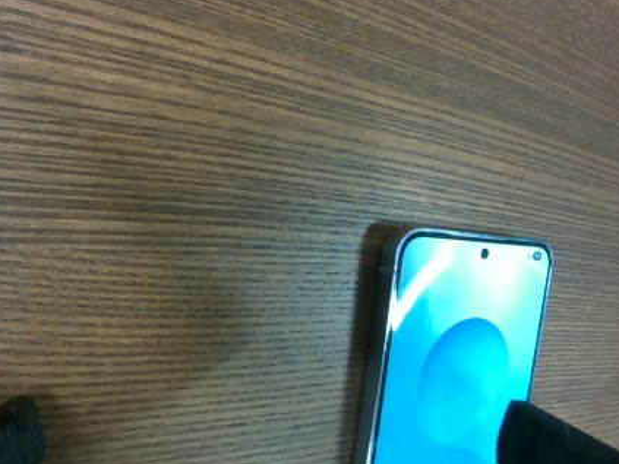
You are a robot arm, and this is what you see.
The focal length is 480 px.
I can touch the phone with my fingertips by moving 6 centimetres right, 0 centimetres up and 6 centimetres forward.
